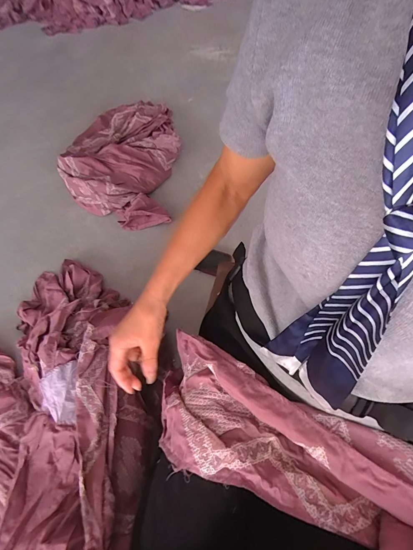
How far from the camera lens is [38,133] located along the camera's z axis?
111.6cm

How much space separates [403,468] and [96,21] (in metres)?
2.389

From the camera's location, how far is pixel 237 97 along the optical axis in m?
0.235

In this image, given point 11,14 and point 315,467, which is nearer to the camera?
point 315,467

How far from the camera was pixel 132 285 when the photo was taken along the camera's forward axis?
33.82 inches

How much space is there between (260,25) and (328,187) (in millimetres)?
111

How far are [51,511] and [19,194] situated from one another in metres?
0.957

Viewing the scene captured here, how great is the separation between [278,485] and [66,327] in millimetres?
533

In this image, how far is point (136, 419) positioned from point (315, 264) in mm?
491

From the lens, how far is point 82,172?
932mm

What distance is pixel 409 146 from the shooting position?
5.72 inches

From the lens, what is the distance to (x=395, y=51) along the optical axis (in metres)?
0.146

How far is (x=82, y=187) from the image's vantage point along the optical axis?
926 mm

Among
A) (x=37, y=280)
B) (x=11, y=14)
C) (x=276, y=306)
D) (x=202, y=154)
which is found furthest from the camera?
(x=11, y=14)

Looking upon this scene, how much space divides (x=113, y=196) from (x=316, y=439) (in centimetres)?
85.4

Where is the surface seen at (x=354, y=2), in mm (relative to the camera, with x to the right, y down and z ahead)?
(76, -140, 150)

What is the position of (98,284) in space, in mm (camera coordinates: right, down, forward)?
(-299, 26, 813)

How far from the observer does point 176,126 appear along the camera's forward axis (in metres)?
1.187

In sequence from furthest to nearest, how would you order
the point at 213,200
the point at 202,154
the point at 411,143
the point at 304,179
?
the point at 202,154
the point at 213,200
the point at 304,179
the point at 411,143

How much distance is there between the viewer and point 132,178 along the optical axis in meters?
0.969

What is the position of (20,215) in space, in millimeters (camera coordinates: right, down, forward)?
(-643, -207, 1012)

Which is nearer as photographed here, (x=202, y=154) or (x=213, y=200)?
(x=213, y=200)

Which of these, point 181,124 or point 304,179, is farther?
point 181,124
